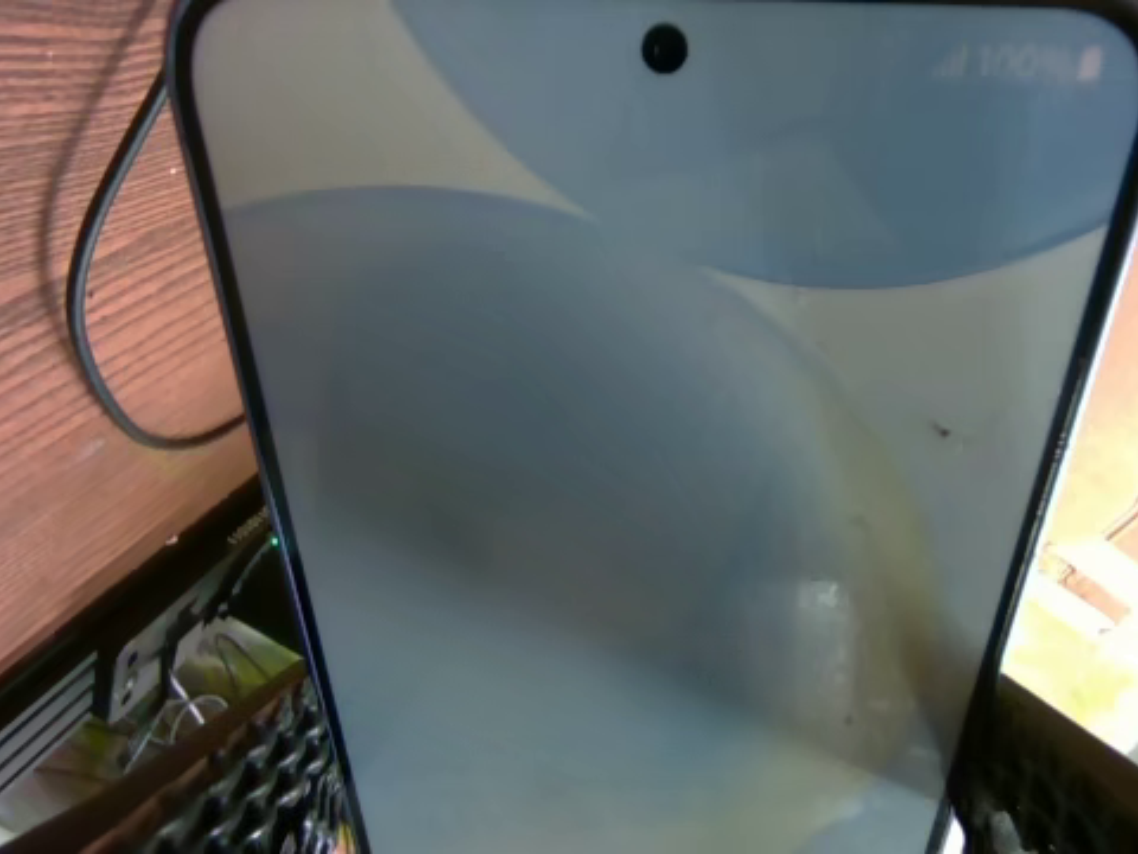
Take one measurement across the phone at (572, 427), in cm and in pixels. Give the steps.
Physical size ≈ 7.5 cm
Endpoints: (252, 427), (1068, 427)
Size in pixels = 1068 - 252 = 816 px
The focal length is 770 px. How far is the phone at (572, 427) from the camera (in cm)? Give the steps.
Depth = focal length · physical size / size in pixels = 770 · 7.5 / 816 = 7.1 cm
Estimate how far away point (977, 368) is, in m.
0.067
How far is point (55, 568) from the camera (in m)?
0.317
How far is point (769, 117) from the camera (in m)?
0.060
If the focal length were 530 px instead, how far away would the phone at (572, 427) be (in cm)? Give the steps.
Depth = focal length · physical size / size in pixels = 530 · 7.5 / 816 = 4.9 cm
